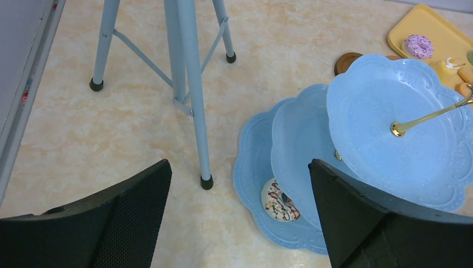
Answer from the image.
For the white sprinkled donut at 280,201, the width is 3.1 cm.
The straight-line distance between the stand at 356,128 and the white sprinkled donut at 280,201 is 17.7 cm.
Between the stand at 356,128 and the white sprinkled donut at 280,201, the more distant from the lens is the white sprinkled donut.
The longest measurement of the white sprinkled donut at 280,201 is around 6.3 cm.
